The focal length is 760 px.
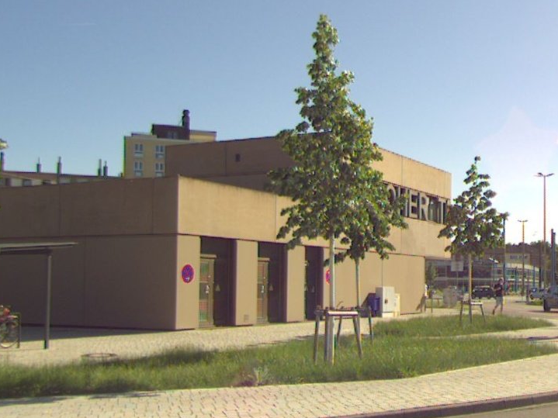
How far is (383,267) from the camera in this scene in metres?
35.6

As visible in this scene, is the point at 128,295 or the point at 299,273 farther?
the point at 299,273

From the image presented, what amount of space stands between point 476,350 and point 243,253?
13.4 meters

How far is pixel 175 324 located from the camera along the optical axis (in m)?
24.2

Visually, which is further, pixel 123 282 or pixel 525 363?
pixel 123 282

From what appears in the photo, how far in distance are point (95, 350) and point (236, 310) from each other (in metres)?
9.85

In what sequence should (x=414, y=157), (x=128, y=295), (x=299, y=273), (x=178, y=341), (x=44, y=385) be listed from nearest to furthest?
1. (x=44, y=385)
2. (x=178, y=341)
3. (x=128, y=295)
4. (x=299, y=273)
5. (x=414, y=157)

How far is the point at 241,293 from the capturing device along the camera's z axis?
26.7m

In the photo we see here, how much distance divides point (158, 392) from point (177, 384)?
41.8 inches

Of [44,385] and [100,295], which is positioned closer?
[44,385]

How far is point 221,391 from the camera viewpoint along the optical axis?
10.3 m

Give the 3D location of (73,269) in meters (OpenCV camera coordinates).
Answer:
(-6.52, 1.93, 26.41)

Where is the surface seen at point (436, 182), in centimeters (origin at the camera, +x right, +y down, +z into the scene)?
(861, -141, 4114)

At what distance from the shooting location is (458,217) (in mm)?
25303

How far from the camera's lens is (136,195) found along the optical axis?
25097 mm

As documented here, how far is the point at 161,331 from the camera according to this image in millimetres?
22271

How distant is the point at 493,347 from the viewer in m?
15.3

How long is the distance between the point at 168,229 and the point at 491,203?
10.6 metres

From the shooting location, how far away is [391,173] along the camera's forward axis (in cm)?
3647

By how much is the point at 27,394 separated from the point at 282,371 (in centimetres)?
356

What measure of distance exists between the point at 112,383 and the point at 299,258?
18.5m

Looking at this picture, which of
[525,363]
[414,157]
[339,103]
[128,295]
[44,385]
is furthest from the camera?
[414,157]

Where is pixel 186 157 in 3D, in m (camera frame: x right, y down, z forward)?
(-4.01, -2.23, 36.23)
